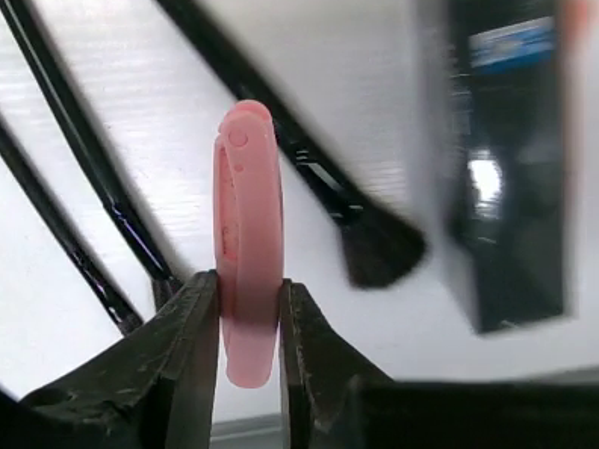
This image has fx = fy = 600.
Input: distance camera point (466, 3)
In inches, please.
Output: approx. 7.4 in
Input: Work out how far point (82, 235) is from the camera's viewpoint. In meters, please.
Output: approx. 0.243 m
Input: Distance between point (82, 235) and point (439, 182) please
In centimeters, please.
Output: approx. 15.0 cm
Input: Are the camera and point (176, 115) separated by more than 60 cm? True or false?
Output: false
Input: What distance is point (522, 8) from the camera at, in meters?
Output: approx. 0.190 m
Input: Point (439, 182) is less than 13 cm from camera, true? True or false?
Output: false
